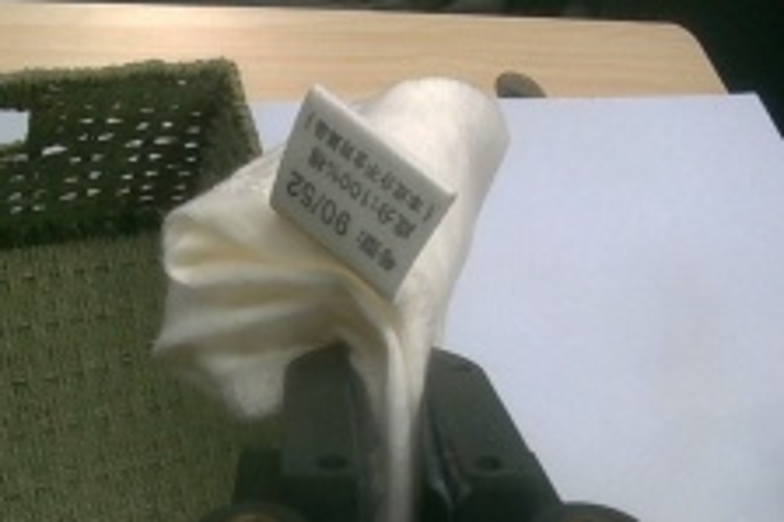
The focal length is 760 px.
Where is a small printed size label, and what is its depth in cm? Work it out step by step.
Location: (351, 194)
Edges: (287, 138), (420, 245)
Size in pixels = √((420 − 287)² + (245 − 138)²) = 171 px
Actual size ≈ 2.2 cm
Depth = focal length × actual size ÷ size in pixels = 760 × 2.2 ÷ 171 = 9.8 cm
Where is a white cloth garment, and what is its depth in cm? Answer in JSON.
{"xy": [264, 303], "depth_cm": 10.6}
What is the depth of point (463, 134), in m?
0.12
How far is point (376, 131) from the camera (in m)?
0.09
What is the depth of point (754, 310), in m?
0.57
